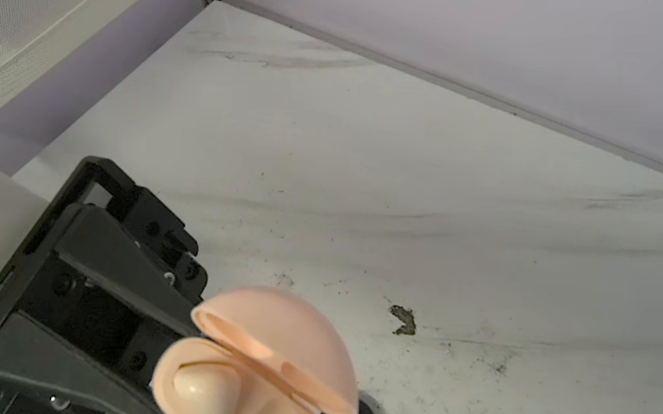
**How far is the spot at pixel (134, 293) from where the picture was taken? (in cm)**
15.9

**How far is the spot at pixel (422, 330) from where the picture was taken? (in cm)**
49.9

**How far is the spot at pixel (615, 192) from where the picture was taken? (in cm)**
56.5

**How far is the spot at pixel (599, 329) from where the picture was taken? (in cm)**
48.8

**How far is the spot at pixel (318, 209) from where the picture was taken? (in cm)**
58.6

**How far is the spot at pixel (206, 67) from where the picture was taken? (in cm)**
74.8

